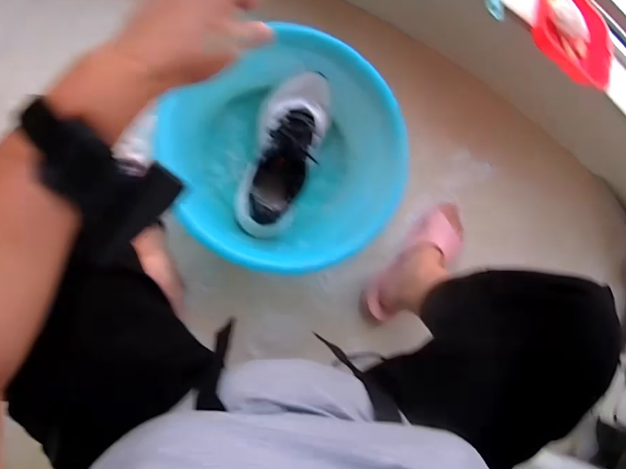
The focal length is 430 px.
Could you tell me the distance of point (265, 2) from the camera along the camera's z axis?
793 mm

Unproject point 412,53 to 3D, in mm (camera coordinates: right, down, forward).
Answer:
(224, -370, 827)

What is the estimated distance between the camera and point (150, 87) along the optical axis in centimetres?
20.1

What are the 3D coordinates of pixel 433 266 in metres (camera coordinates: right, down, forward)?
(0.189, 0.049, 0.649)

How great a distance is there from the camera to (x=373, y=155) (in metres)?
0.682

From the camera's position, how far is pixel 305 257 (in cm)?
62.8

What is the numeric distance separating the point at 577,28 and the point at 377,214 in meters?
0.520

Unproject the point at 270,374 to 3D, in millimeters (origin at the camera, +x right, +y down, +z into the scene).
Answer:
(-33, 122, 356)

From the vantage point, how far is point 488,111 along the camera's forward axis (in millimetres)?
866

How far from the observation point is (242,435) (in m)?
0.219

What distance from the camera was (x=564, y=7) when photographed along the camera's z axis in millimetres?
585

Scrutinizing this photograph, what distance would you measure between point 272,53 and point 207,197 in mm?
253

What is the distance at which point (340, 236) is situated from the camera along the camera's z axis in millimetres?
643

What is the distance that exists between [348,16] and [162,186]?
2.413ft

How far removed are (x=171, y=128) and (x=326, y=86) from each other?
0.258 meters

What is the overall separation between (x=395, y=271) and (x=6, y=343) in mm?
610

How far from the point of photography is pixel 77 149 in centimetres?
17.5
